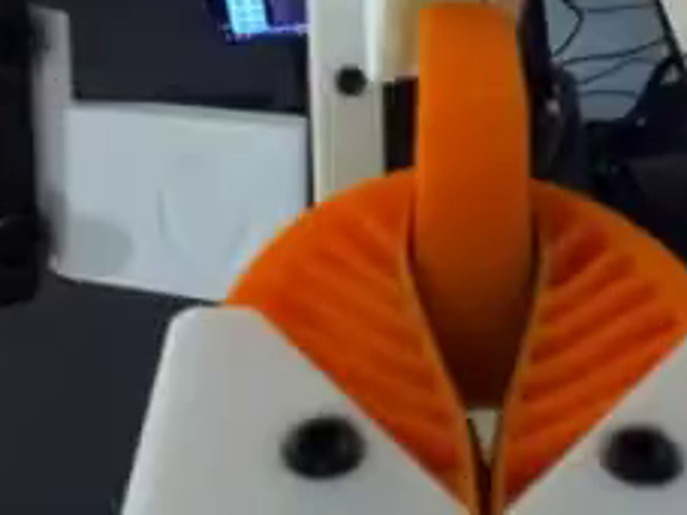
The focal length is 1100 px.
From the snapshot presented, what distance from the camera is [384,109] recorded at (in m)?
0.286

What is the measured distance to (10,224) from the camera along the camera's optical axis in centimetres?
34.8

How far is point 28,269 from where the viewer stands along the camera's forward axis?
0.354 metres

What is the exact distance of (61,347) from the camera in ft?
8.862

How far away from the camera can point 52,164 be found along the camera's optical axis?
0.345 m

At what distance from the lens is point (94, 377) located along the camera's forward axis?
2645 millimetres

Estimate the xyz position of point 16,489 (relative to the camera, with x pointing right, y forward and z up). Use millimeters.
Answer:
(-688, 2492, -488)

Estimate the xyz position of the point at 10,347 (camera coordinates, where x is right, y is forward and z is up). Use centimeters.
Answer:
(-77.2, 271.0, -20.6)

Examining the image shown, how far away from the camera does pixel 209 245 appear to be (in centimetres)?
32.8

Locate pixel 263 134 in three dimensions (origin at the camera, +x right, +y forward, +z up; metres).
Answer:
(-0.022, 0.315, 0.035)

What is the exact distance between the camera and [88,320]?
2.735 metres

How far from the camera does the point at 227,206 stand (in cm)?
32.3
